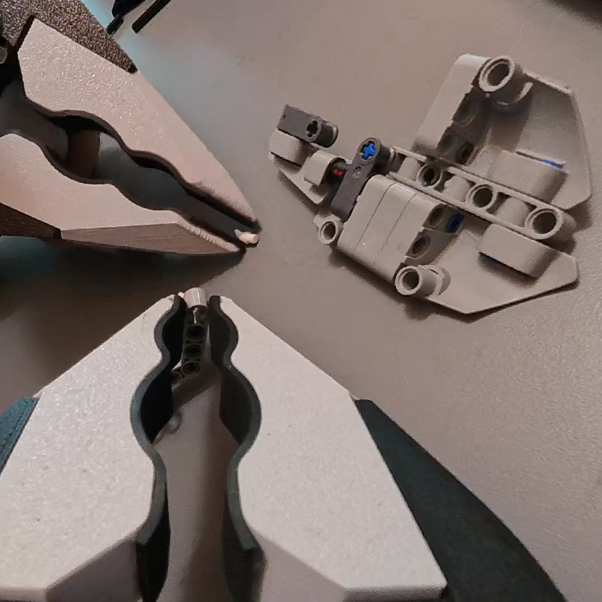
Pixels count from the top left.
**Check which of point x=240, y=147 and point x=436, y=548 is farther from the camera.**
point x=240, y=147

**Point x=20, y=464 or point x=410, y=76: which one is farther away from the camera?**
point x=410, y=76

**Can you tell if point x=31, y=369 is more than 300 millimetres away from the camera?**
No.

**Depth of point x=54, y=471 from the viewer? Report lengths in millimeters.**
71

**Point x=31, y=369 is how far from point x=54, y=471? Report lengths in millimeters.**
187

